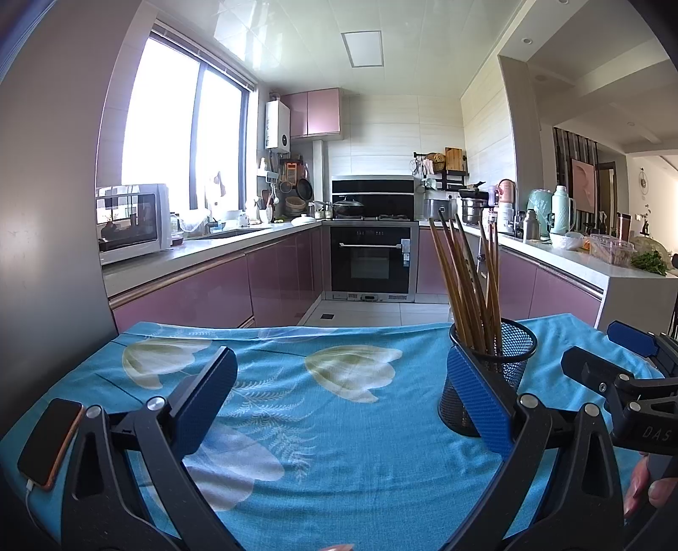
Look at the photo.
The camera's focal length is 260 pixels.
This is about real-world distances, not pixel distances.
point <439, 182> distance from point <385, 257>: 1.119 meters
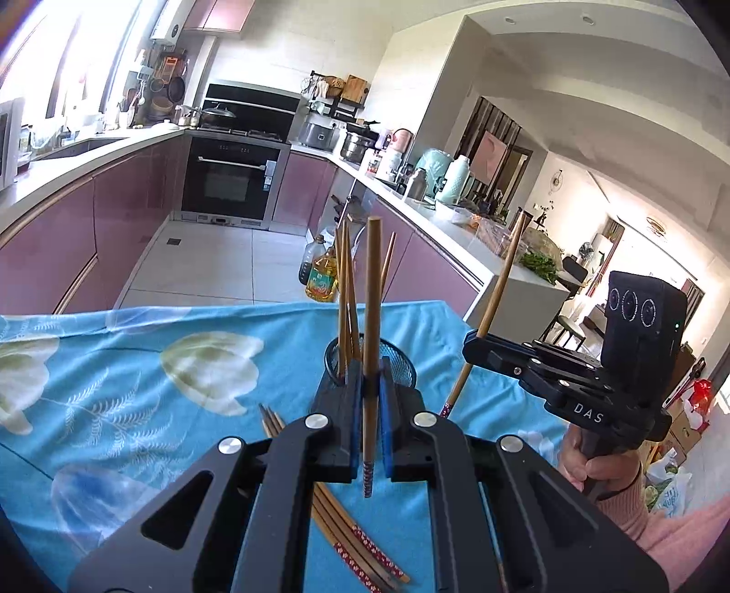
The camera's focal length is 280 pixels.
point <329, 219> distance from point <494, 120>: 2.940 meters
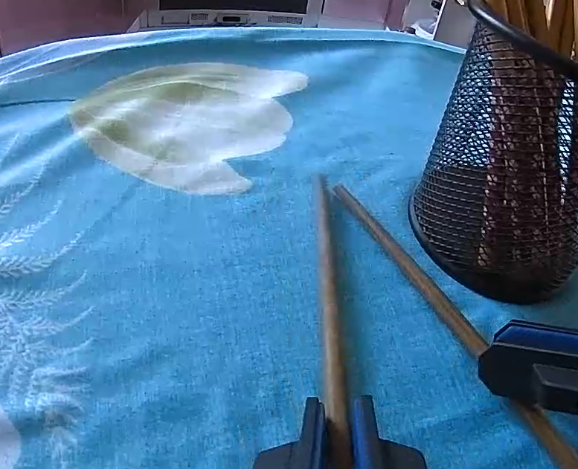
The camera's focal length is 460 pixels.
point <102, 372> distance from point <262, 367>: 0.052 meters
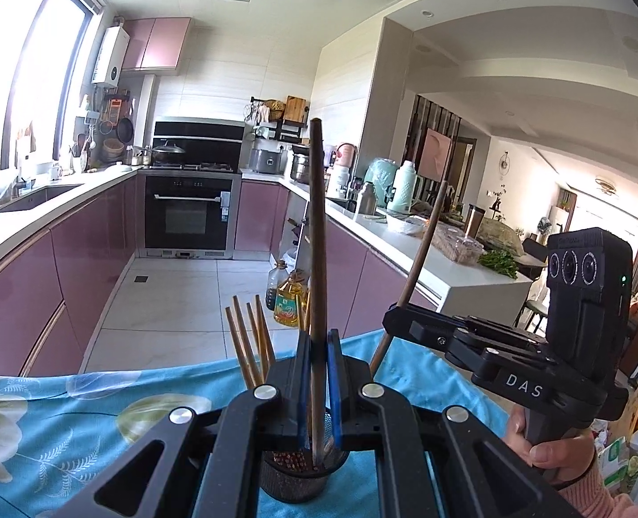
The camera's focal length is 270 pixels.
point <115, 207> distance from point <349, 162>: 1.637 meters
